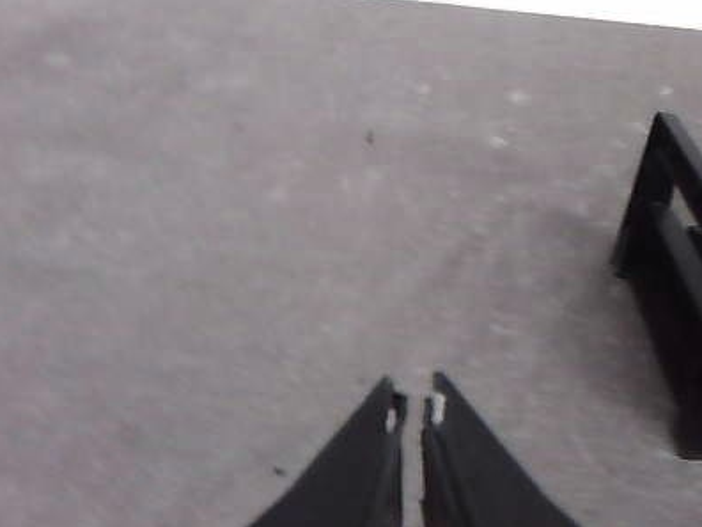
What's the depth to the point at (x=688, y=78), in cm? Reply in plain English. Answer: Relative to the camera, the point at (x=688, y=78) sits at a depth of 58.1 cm.
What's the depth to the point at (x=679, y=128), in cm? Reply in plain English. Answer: Relative to the camera, the point at (x=679, y=128) sits at a depth of 31.6 cm.
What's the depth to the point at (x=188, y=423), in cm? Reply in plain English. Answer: Relative to the camera, the point at (x=188, y=423) sits at a depth of 28.2 cm.
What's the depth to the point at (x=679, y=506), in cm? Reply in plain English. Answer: Relative to the camera, the point at (x=679, y=506) sits at a depth of 26.1 cm.
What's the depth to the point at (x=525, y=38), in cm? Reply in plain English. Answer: Relative to the camera, the point at (x=525, y=38) sits at a depth of 63.2 cm.
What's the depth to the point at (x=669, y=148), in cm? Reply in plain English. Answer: Relative to the camera, the point at (x=669, y=148) sits at a depth of 31.1 cm.
